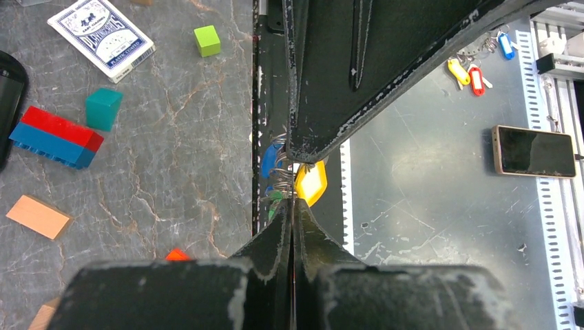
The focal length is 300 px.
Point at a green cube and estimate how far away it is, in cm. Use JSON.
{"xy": [207, 40], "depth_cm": 36.1}
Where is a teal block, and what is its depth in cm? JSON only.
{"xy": [104, 101], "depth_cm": 32.8}
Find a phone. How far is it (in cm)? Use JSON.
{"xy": [534, 152], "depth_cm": 48.1}
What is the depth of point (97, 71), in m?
0.347
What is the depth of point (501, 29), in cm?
52.0
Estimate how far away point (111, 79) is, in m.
0.337
